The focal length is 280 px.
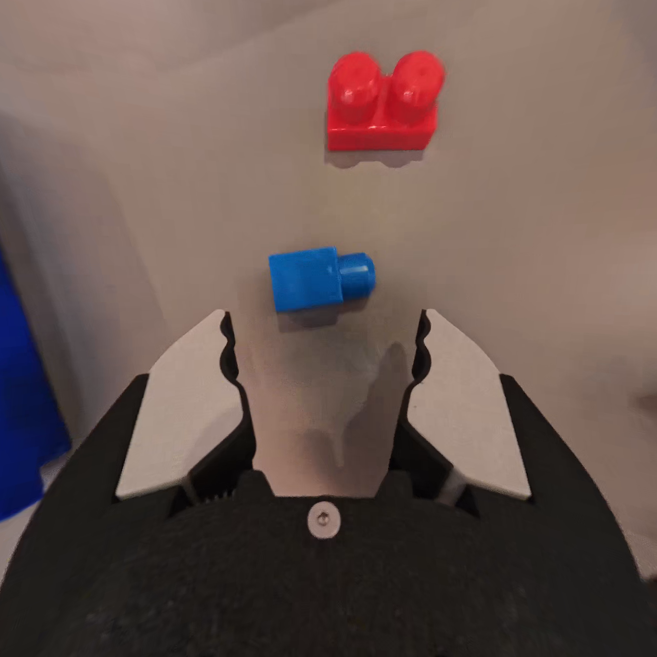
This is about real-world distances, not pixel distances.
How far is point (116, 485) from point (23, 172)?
251 mm

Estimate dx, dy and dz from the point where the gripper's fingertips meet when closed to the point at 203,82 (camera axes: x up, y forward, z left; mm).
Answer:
(152, 39, 82)

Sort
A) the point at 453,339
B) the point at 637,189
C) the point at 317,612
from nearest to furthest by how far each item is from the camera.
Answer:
the point at 317,612, the point at 453,339, the point at 637,189

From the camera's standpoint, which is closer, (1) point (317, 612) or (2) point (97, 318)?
(1) point (317, 612)

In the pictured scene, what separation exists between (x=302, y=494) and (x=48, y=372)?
19.3cm

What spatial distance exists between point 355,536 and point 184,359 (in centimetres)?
7.4

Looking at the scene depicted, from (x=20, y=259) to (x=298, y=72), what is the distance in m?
0.226

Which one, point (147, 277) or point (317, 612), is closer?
point (317, 612)

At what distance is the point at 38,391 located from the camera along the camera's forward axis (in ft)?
0.583

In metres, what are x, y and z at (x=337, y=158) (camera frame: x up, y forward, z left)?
(0.111, 0.180, -0.006)

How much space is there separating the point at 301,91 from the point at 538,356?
230 millimetres

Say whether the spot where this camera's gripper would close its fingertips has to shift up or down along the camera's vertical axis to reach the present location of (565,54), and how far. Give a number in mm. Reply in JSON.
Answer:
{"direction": "up", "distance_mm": 162}

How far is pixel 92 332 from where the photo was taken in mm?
188

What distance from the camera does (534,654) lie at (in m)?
0.036

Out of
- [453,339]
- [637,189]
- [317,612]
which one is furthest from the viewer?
[637,189]

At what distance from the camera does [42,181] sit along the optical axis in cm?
18.7

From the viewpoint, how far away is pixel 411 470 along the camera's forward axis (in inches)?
2.84

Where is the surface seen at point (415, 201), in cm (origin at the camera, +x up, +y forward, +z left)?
(8.2, 17.8, -5.6)

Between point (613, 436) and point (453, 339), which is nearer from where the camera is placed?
point (453, 339)

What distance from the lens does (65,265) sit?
0.188 metres

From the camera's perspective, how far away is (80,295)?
0.616 ft

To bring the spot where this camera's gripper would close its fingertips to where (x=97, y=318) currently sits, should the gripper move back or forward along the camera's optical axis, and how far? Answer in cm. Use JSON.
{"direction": "forward", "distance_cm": 4.5}

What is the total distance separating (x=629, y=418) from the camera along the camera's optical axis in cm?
17.5

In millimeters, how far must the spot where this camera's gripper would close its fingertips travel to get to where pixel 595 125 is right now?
207

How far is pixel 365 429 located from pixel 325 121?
0.203m

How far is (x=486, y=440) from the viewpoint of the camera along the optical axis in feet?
0.218

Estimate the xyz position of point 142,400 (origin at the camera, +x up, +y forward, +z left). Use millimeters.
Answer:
(-20, 77, 52)
